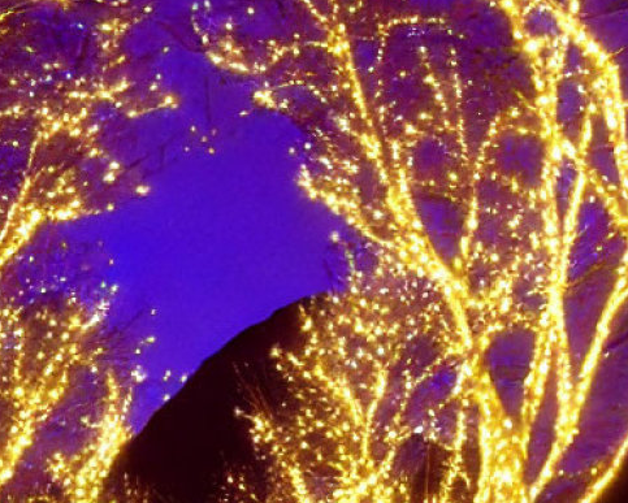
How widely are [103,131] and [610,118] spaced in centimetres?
479

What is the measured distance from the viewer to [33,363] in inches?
704

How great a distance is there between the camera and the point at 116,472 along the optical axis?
45273 mm

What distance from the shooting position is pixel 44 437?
20.3 metres

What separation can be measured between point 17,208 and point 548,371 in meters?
4.60

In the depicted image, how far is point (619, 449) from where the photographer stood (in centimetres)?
1052

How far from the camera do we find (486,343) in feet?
34.9

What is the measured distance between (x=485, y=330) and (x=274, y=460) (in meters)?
18.4

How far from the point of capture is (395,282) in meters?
18.1

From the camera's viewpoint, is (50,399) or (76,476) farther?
(76,476)

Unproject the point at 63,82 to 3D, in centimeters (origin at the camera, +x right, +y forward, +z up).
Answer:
(-218, 1112, 147)

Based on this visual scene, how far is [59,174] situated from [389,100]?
2.98m

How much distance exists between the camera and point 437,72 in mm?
11253

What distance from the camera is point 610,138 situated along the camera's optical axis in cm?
839

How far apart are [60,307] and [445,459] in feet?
25.8

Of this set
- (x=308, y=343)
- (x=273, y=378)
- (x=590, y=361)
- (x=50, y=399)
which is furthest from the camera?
(x=273, y=378)

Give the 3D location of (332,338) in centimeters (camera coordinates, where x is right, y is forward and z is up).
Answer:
(27, 2011, -135)

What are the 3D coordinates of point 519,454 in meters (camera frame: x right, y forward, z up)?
(1.73, 11.19, -1.72)

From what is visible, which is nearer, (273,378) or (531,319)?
(531,319)

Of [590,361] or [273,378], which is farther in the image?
[273,378]

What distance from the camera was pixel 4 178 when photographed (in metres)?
11.2

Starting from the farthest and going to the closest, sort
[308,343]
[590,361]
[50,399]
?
[308,343]
[50,399]
[590,361]

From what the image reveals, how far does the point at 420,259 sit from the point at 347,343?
9268 millimetres
